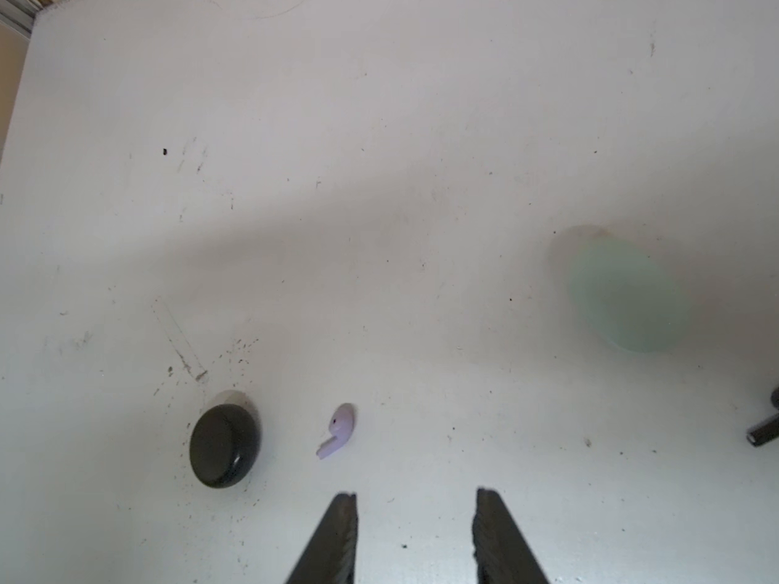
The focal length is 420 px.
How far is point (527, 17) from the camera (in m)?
0.282
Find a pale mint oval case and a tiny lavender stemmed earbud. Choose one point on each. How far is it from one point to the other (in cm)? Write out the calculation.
Pale mint oval case: at (624, 291), depth ~ 20.0 cm
Tiny lavender stemmed earbud: at (344, 416), depth ~ 26.2 cm
Offset in the image plane ~ 16.4 cm
Depth offset = 26.2 - 20.0 = 6.2 cm
Distance = sqrt(offset in the image plane**2 + depth offset**2) = sqrt(16.4**2 + 6.2**2) = 17.5 cm
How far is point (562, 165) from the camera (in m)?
0.250
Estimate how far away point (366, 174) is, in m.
0.299
